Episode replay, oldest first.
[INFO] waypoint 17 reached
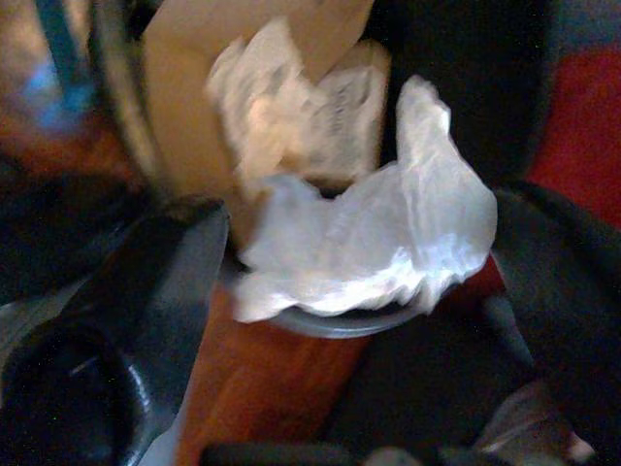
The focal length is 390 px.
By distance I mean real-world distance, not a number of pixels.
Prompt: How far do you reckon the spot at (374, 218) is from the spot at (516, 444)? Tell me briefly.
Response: approx 55.0cm

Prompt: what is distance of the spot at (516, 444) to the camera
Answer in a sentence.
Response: Its depth is about 50.5cm.

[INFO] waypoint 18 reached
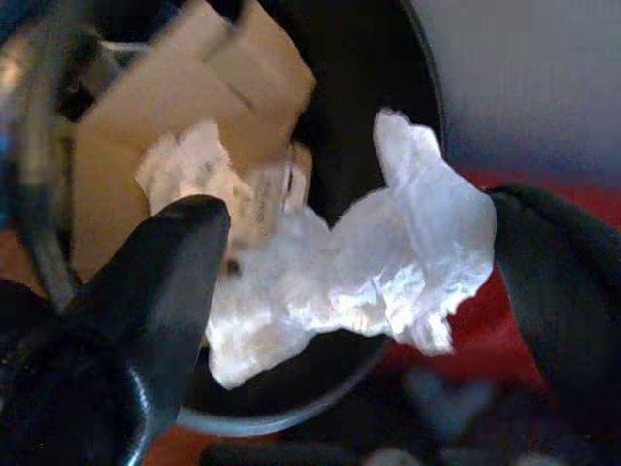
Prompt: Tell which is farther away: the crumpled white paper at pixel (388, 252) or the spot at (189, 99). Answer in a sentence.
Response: My answer is the spot at (189, 99).

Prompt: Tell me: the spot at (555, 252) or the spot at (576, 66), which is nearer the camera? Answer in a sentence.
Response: The nearer one is the spot at (555, 252).

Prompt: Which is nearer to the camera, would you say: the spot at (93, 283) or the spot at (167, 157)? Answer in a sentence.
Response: That's the spot at (93, 283).

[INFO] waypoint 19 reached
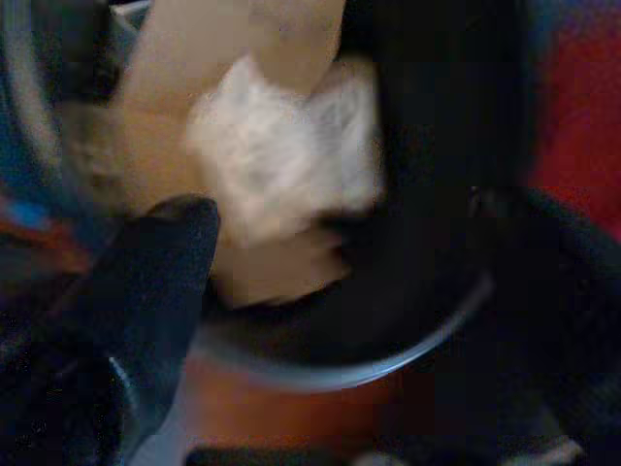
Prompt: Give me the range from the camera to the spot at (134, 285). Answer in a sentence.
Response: The depth is 6.1cm.

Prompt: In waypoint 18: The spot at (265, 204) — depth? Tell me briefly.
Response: 39.2cm or so.

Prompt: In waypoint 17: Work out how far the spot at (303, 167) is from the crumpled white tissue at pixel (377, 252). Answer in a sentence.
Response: It comes to 28.3cm.

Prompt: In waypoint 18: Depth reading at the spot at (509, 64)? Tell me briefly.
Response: Maybe 30.7cm.

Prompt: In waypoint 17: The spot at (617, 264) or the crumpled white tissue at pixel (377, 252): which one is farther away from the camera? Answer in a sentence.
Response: That's the crumpled white tissue at pixel (377, 252).

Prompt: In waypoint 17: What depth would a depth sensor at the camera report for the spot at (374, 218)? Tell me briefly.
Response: Roughly 10.4cm from the viewpoint.

